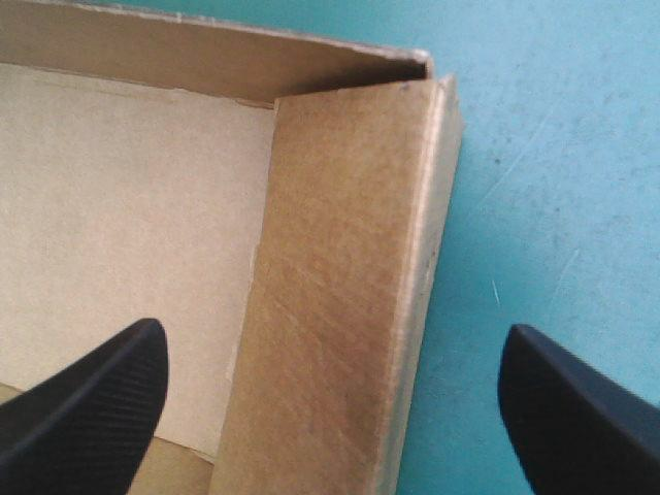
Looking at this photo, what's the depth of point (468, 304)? About 8.9in
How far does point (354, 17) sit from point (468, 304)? About 5.5in
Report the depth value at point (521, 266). About 8.6in
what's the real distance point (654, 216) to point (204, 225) About 7.8in
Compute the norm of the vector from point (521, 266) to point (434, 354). About 2.1in
